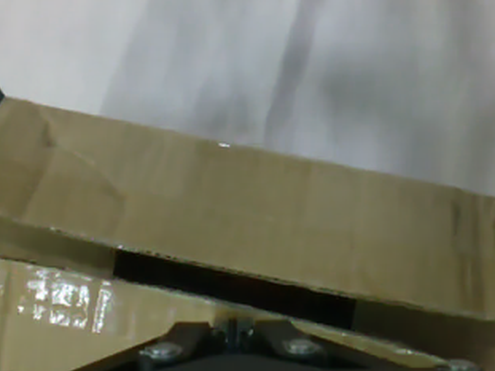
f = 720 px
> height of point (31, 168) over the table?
Its height is 6.1 inches.
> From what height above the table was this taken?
It's 16.3 inches up.
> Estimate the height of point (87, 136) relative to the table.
Its height is 5.6 inches.
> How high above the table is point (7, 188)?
Its height is 6.5 inches.
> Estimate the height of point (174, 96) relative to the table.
It's 0.0 inches up.
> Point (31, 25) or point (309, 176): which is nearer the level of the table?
Point (31, 25) is lower.
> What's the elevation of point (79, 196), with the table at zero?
It's 6.3 inches up.
